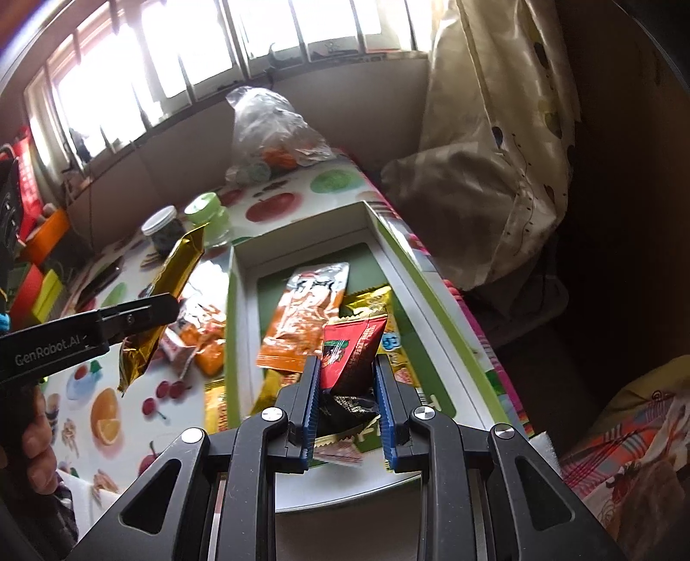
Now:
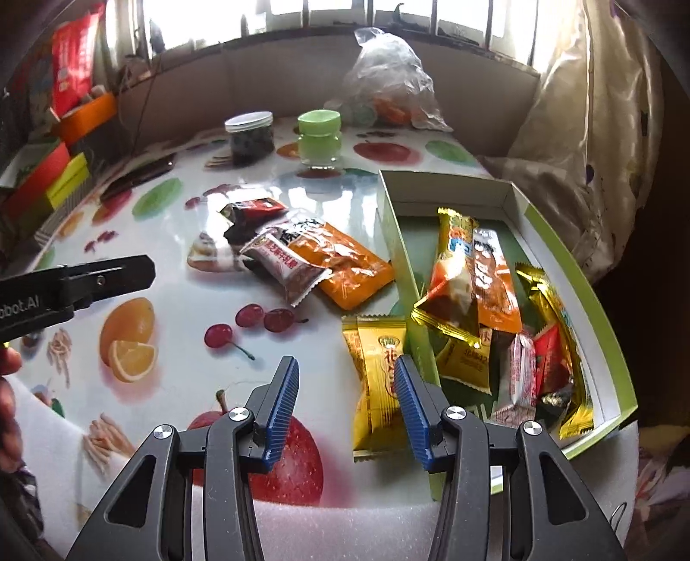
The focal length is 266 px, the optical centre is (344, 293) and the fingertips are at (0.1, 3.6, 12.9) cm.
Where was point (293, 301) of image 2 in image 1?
[180, 375]
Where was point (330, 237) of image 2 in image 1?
[206, 317]
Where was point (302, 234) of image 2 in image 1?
[188, 320]
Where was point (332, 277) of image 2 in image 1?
[203, 352]
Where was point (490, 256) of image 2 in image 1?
[327, 294]
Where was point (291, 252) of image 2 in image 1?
[176, 339]
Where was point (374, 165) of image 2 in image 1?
[256, 228]
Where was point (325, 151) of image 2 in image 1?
[216, 230]
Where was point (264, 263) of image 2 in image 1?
[164, 351]
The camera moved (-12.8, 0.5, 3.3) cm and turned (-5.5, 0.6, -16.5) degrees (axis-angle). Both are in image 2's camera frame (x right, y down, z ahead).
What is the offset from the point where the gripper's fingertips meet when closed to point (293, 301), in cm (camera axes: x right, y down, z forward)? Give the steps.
Match in image 1: (180, 375)
Lens distortion: too large to triangulate
Depth ≈ 16.6 cm
Right of the camera = (x − centre x) × depth / focal length = (293 − 344) × 16.6 / 266 = -3.2 cm
Down from the camera = (y − centre y) × depth / focal length = (301 − 293) × 16.6 / 266 = 0.5 cm
From the fingertips = (right, down, depth) − fingertips = (-3.2, 0.5, 16.6) − (0.1, 3.6, 12.9) = (-3.3, -3.1, 3.7) cm
Between the fingers? no
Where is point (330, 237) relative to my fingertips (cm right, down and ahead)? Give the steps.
Match in image 1: (206, 317)
Lens distortion: too large to triangulate
Depth ≈ 20.4 cm
Right of the camera = (x − centre x) × depth / focal length = (330 − 344) × 20.4 / 266 = -1.1 cm
Down from the camera = (y − centre y) × depth / focal length = (237 − 293) × 20.4 / 266 = -4.3 cm
From the fingertips = (right, down, depth) − fingertips = (-1.1, -4.3, 20.4) − (0.1, 3.6, 12.9) = (-1.2, -7.9, 7.5) cm
Between the fingers? no
